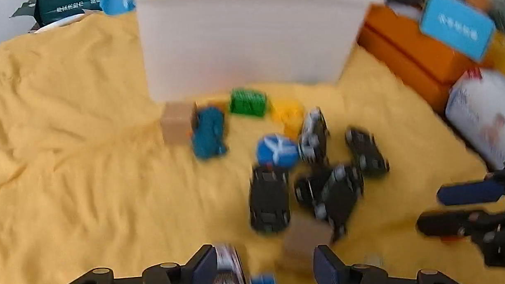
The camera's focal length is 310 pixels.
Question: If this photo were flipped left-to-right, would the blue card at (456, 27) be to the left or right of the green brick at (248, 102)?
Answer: Left

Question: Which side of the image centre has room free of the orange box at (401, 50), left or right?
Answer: Left

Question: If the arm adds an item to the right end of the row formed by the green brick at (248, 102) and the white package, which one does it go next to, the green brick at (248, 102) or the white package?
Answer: The white package

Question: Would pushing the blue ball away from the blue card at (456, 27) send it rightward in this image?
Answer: No

